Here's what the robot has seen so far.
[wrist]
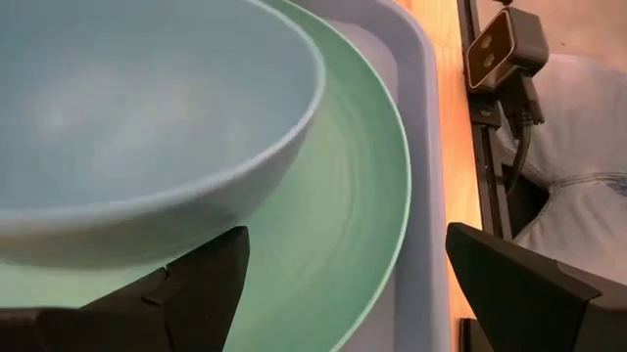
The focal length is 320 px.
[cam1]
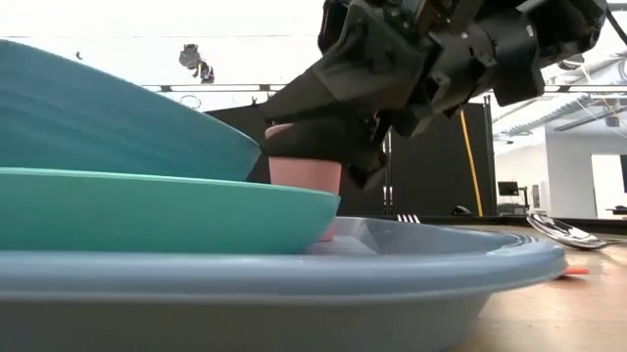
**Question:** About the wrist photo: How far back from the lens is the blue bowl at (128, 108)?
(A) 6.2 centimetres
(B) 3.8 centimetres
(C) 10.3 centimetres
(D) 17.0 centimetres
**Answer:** (D)

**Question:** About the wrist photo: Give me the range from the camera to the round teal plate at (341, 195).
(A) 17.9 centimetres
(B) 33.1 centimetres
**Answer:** (A)

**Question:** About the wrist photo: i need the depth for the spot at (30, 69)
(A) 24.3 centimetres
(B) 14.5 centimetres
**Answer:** (B)

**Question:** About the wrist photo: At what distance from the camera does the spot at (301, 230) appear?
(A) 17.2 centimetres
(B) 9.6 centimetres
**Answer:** (A)

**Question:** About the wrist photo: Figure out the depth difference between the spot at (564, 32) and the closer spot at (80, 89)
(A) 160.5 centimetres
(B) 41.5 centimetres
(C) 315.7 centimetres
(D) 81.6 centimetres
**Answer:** (A)

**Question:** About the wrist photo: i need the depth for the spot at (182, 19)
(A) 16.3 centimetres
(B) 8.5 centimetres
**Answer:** (A)

